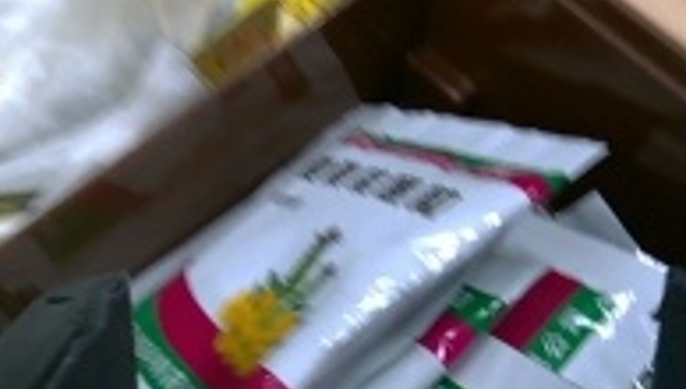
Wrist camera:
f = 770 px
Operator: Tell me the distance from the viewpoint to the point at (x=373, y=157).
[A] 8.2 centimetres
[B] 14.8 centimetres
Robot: B
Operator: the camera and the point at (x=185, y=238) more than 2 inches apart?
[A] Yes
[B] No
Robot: A
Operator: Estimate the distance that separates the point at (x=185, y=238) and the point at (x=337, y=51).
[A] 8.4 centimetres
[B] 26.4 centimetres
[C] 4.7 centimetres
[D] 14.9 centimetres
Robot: C
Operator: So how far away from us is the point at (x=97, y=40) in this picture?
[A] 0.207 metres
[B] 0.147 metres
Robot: B
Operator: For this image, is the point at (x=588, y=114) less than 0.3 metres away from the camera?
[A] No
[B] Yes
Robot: B
